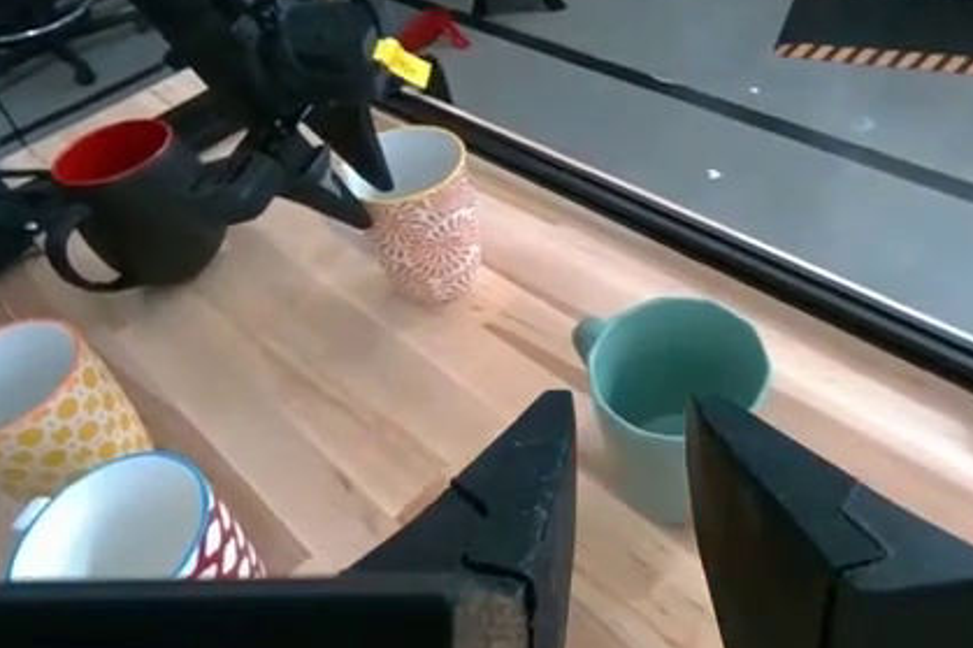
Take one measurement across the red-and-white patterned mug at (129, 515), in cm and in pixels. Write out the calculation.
Physical size ≈ 9.4 cm
Edge pixels: (22, 515), (231, 515)
Apparent size = 231 - 22 = 209 px
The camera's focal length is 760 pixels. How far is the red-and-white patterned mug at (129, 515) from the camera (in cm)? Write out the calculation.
Depth = focal length · physical size / apparent size = 760 · 9.4 / 209 = 34.2 cm
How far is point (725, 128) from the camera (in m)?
2.136
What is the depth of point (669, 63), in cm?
243.0
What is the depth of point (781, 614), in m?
0.072
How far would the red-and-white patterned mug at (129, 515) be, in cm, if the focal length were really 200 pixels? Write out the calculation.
Depth = focal length · physical size / apparent size = 200 · 9.4 / 209 = 9.0 cm
